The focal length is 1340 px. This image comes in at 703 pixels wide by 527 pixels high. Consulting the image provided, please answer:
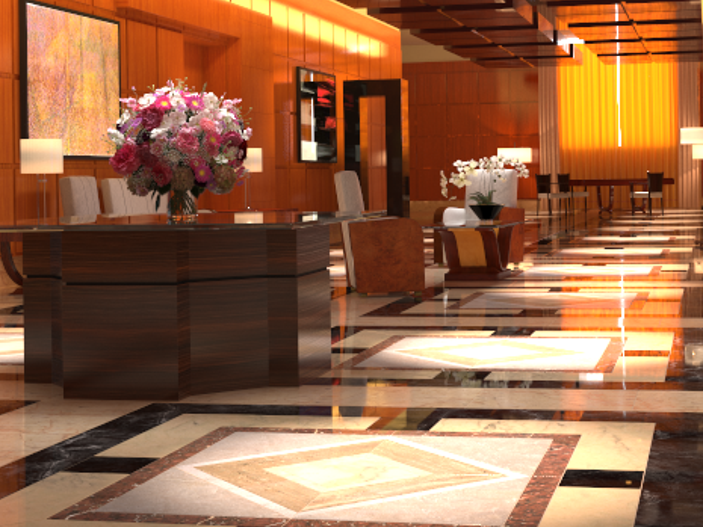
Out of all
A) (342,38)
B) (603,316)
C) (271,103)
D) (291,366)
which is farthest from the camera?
(342,38)

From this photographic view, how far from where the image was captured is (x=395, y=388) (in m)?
5.87

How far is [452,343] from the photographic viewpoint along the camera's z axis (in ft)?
24.2

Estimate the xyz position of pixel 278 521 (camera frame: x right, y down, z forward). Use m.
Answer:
(-0.19, 0.69, 3.70)

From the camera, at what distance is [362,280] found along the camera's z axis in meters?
10.1

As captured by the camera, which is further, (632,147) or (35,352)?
(632,147)

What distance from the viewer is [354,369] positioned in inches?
256

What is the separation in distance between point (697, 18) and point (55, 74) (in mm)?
11924

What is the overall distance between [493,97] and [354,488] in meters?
29.5

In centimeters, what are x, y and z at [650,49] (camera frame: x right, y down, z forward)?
(581, -416, 2547)

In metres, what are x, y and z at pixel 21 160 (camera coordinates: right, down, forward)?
(-2.68, -0.85, 11.08)

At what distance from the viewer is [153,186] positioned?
20.4 feet

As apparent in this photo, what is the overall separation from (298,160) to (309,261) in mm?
14146

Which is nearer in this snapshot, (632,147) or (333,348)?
(333,348)

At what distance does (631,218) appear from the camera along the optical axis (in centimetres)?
2565

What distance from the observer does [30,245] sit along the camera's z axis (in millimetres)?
6279

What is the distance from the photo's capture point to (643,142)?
31943 mm

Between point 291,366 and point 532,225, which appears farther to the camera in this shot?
point 532,225

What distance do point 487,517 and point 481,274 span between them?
7872 millimetres

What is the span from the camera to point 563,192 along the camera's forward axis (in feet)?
95.0

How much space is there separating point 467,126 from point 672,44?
9147mm

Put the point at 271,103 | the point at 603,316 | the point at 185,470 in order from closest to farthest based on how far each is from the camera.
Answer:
1. the point at 185,470
2. the point at 603,316
3. the point at 271,103

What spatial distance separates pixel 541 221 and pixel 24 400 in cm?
1985
